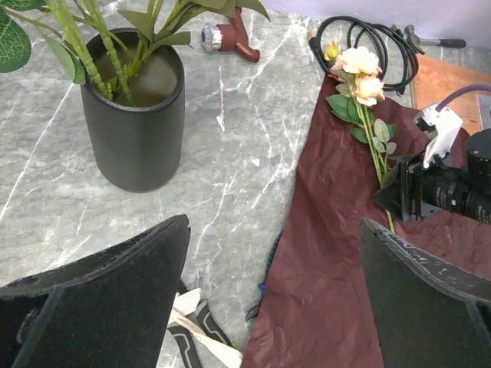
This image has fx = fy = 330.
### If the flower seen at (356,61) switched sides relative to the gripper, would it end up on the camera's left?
yes

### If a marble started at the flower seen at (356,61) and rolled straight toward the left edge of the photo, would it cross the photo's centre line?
yes

